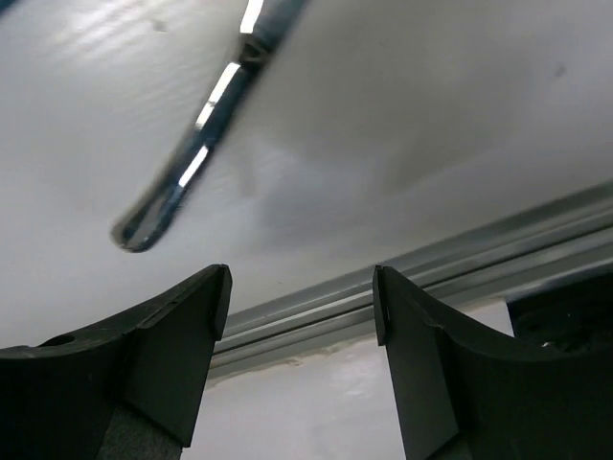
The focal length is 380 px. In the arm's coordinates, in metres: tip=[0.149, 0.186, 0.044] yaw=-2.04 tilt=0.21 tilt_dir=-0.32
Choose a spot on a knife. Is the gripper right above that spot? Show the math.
Knife: at (266, 21)
Where the gripper would land: (305, 219)
Error right in the image: about -0.013 m
Error up in the image: about 0.084 m
Image right, in the arm's axes = (cos(yaw), sin(yaw)) = (cos(-2.04), sin(-2.04)) = (-0.452, -0.892)
Image up, in the arm's axes = (-sin(yaw), cos(yaw)) = (0.892, -0.452)
Move = error right * image right + error up * image up = -0.013 * (-0.452, -0.892) + 0.084 * (0.892, -0.452) = (0.081, -0.026) m
Target = tip + move = (0.149, 0.186) + (0.081, -0.026) = (0.230, 0.160) m
Distance to move = sqrt(0.081^2 + (-0.026)^2) = 0.085 m
Lined up (within 0.02 m)? 0.085 >= 0.02, so no
